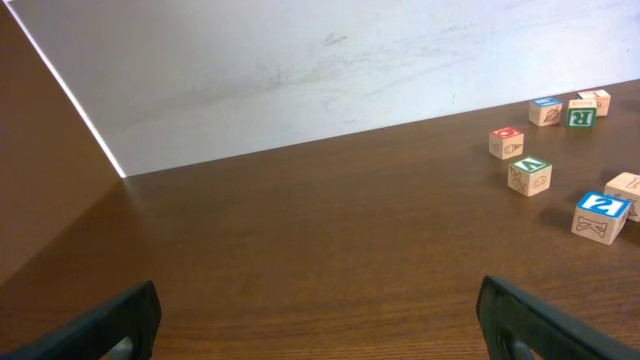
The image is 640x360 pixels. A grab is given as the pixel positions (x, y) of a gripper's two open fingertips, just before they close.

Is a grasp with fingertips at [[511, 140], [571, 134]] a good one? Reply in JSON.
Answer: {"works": false, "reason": "misses"}

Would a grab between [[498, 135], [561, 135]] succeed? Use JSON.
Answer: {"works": false, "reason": "misses"}

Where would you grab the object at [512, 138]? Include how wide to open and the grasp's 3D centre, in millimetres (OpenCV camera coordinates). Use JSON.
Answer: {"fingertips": [[481, 147], [531, 147]], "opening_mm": 59, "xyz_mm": [249, -44, 436]}

